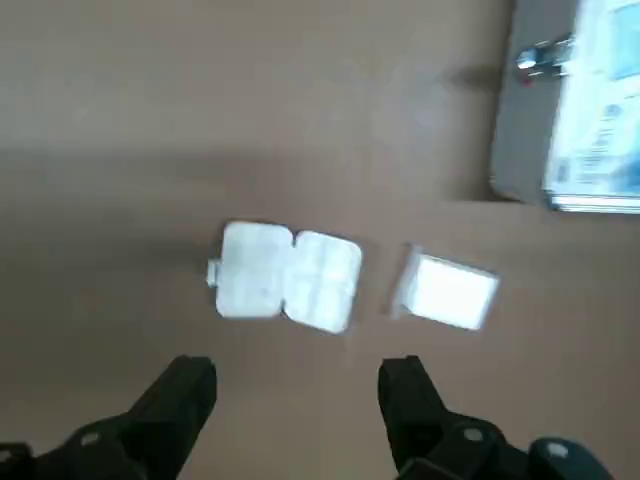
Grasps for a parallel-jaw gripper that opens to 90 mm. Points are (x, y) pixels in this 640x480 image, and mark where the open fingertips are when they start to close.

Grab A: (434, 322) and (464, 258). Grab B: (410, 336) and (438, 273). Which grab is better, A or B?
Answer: A

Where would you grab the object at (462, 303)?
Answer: [[437, 324], [464, 257]]

